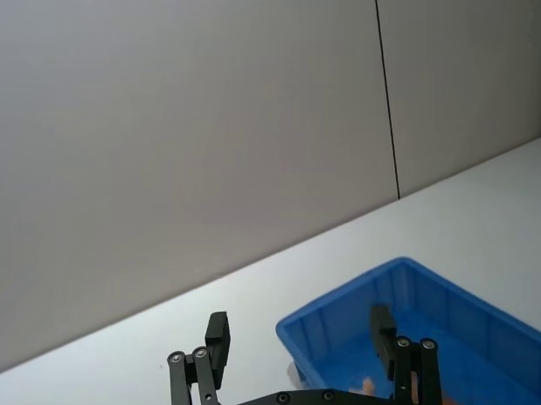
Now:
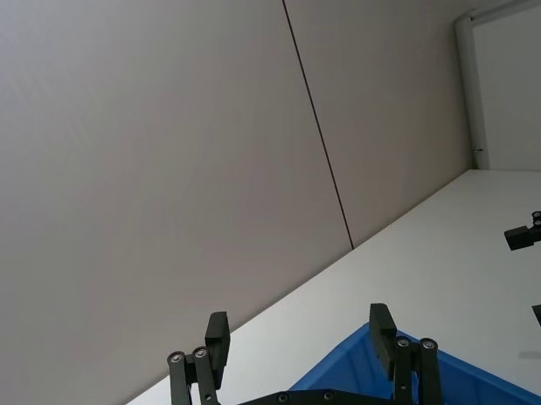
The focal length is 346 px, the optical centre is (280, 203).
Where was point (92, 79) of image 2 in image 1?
out of view
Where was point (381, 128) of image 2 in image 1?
[453, 77]
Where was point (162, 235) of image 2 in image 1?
[221, 153]
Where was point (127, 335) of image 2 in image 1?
[181, 237]
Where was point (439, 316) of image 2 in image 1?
[472, 266]
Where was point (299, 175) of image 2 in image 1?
[357, 116]
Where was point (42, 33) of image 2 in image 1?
out of view
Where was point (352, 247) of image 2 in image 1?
[398, 196]
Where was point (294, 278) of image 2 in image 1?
[337, 216]
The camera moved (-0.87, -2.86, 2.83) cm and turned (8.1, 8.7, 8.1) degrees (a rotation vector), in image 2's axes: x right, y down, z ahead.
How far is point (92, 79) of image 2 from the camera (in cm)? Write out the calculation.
Match in image 1: out of view, so can't triangulate
Depth by eye ~ 43.0 cm
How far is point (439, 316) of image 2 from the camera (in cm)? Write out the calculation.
Match in image 1: (472, 266)
Lens distortion: small
With the camera's turn undone = (472, 266) rotated by (-8.1, -8.7, -8.1) degrees = (423, 288)
Shift in y = 288 - 316 = -28 px
Pixels from centre = 288 - 203 = 85 px
Depth = (focal length * move down - pixels from centre * move ahead) / shift = (346 * (-2.86) - 85 * 2.83) / (-28) = (-989.56 - 240.55) / (-28) = -1230.11 / (-28) = 43.9 cm
